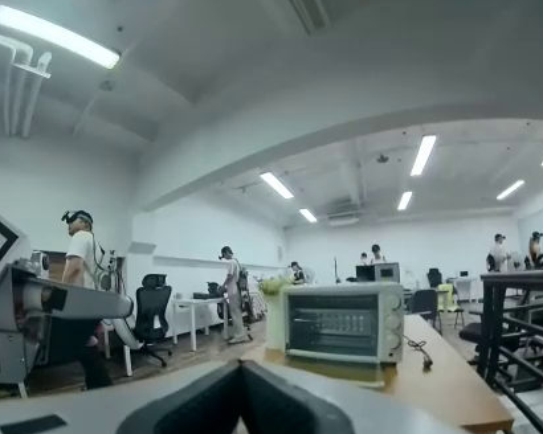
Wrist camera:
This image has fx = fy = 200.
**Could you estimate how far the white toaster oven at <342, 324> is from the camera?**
55.8 cm.

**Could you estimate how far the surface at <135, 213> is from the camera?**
217.8 cm.

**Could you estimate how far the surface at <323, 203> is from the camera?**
577.2 cm.

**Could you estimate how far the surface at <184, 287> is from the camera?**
283.6 cm.

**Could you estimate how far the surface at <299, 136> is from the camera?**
144.1 cm.

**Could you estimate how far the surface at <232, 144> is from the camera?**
171.9 cm.

